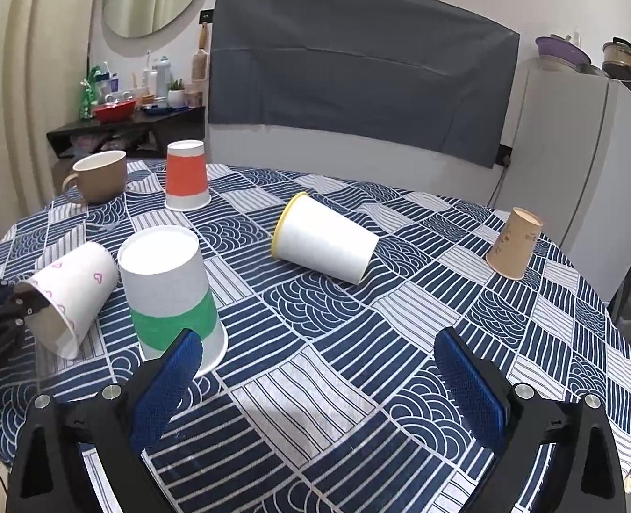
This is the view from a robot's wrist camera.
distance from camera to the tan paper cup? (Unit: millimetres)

320 millimeters.

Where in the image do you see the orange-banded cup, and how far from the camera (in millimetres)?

(185,176), 355 millimeters

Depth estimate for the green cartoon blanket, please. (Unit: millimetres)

No green cartoon blanket visible.

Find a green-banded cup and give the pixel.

(170,290)

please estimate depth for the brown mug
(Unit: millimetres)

331 millimeters.

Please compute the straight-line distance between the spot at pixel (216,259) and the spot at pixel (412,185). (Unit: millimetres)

930 millimeters.

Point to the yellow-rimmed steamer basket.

No yellow-rimmed steamer basket in view.

